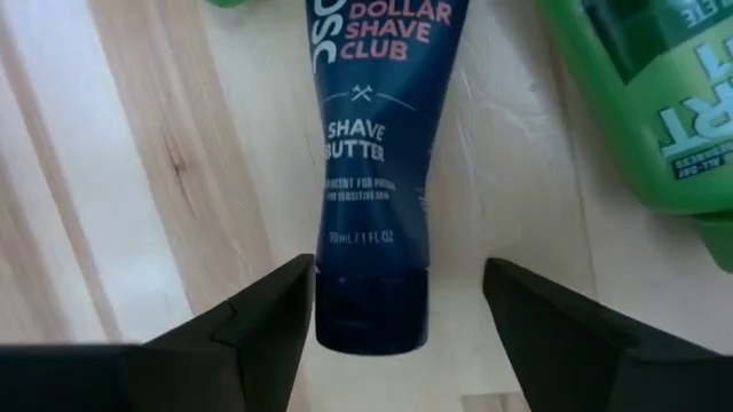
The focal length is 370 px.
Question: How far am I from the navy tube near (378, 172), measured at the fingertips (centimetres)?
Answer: 4.0 cm.

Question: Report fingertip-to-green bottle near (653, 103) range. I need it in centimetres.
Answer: 7.0 cm.

